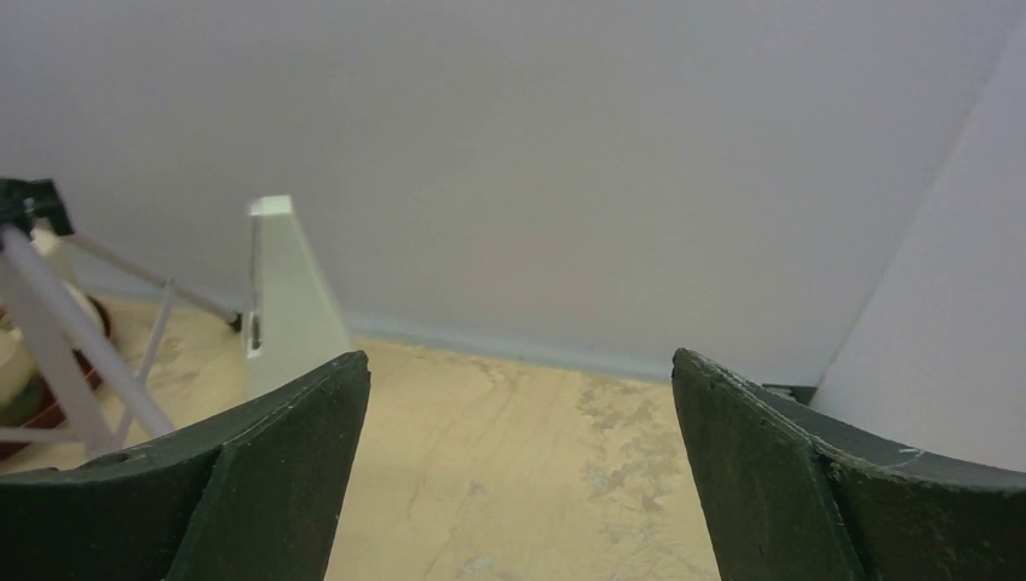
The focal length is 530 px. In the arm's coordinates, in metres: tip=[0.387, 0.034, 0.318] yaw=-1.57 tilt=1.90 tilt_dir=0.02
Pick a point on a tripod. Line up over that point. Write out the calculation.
Tripod: at (23, 285)
Where the gripper would land: below the picture
Error right in the picture ≈ -0.295 m
Error up in the picture ≈ 0.165 m
Picture right, in the arm's axes = (cos(yaw), sin(yaw)) = (cos(-1.57), sin(-1.57)) = (0.001, -1.000)
Picture up, in the arm's axes = (-sin(yaw), cos(yaw)) = (1.000, 0.001)
Move = error right × picture right + error up × picture up = -0.295 × (0.001, -1.000) + 0.165 × (1.000, 0.001) = (0.165, 0.295) m
Target = tip + move = (0.387, 0.034) + (0.165, 0.295) = (0.552, 0.329) m
Length of the move = √(0.165² + 0.295²) = 0.338 m
Lined up before the move (within 0.02 m)? 0.338 ≥ 0.02, so no
